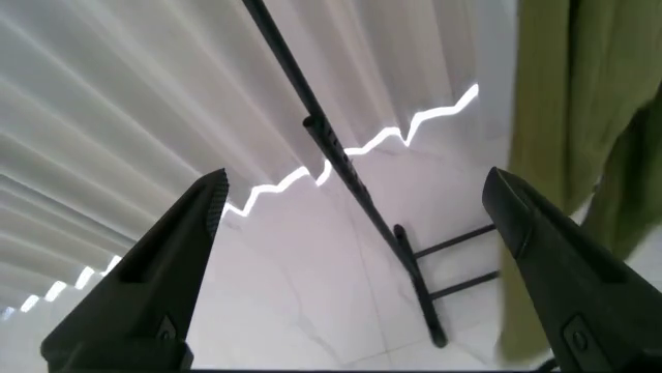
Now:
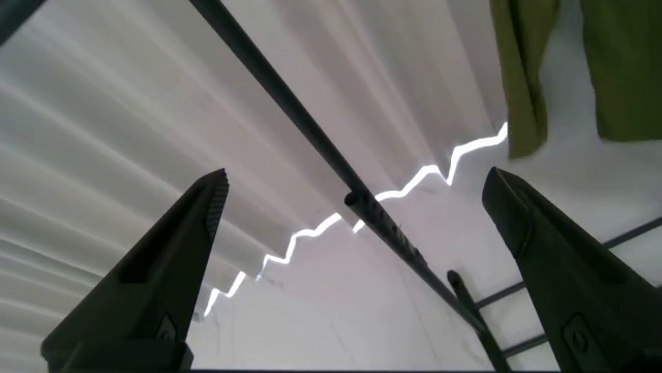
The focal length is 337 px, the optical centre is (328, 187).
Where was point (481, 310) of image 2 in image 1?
[418, 260]
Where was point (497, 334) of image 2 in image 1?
[428, 280]
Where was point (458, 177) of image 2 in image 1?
[416, 142]
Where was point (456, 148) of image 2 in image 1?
[417, 114]
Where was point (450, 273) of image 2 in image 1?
[396, 226]
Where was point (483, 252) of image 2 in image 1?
[428, 210]
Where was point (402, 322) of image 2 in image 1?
[348, 267]
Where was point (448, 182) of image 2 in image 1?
[406, 146]
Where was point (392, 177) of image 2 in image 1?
[355, 134]
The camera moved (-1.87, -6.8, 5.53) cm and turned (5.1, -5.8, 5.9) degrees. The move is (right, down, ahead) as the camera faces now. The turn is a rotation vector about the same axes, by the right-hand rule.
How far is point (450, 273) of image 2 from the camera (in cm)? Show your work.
In image 1: (396, 226)
Lens distortion: small
Without the rotation = (396, 226) rotated by (-5.1, 5.8, -5.9) degrees = (439, 249)
Disparity in y = 249 - 273 = -24 px
Pixels from centre = 249 - 187 = 62 px
Depth = (focal length * move down - pixels from centre * move ahead) / disparity = (337 * (-6.8) - 62 * 5.53) / (-24) = (-2291.6 - 342.86) / (-24) = -2634.46 / (-24) = 109.8 cm
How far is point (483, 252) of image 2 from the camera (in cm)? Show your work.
In image 1: (428, 210)
Lens distortion: small
Without the rotation = (428, 210) rotated by (-5.1, 5.8, -5.9) degrees = (471, 229)
Disparity in y = 229 - 252 = -23 px
Pixels from centre = 229 - 187 = 42 px
Depth = (focal length * move down - pixels from centre * move ahead) / disparity = (337 * (-6.8) - 42 * 5.53) / (-23) = (-2291.6 - 232.26) / (-23) = -2523.86 / (-23) = 109.7 cm
